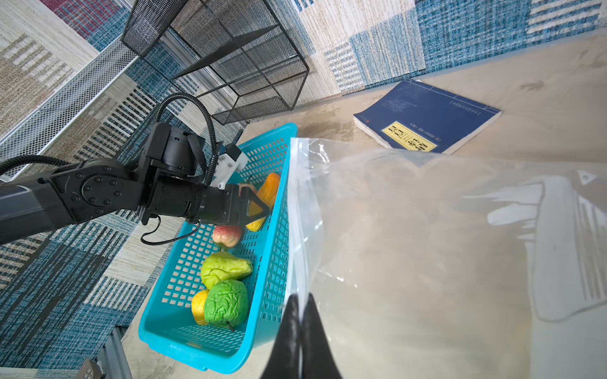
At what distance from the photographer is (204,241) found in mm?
458

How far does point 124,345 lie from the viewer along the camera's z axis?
0.529 m

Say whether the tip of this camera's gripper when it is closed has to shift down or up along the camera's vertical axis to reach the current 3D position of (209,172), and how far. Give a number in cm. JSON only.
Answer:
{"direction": "up", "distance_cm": 7.2}

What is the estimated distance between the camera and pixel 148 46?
0.505 metres

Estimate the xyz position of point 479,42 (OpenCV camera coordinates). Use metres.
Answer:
(0.309, -0.234, 0.367)

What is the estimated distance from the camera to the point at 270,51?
1.797 ft

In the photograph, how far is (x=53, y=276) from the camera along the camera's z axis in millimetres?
517

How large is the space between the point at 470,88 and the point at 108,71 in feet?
2.594

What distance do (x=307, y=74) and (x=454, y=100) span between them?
1.051 ft

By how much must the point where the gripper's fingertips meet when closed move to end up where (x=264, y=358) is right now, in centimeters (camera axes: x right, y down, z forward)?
(-5.2, 18.6, 21.7)

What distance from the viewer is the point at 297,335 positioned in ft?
0.231

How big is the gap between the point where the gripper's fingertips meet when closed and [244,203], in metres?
0.301

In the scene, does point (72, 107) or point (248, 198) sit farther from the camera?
point (72, 107)

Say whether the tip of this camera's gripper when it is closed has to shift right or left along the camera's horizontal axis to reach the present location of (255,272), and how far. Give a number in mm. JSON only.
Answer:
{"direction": "left", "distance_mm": 83}

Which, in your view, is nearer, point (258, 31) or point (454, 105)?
point (454, 105)

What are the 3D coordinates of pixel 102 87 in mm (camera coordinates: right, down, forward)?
(-494, -234, 532)

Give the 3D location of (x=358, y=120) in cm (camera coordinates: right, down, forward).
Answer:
(11.5, -12.2, 41.9)

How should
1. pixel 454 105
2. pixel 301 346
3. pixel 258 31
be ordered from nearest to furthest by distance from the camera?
pixel 301 346 < pixel 454 105 < pixel 258 31

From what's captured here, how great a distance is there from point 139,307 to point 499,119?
3.076ft

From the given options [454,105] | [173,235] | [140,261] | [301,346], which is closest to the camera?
[301,346]

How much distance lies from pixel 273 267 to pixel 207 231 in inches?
10.12

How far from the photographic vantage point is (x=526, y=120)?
272 mm

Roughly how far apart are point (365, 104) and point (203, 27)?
475 mm

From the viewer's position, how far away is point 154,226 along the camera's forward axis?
66.2cm

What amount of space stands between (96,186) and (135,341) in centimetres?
47.0

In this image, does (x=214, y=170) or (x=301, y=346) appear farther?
(x=214, y=170)

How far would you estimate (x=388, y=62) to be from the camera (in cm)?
45.7
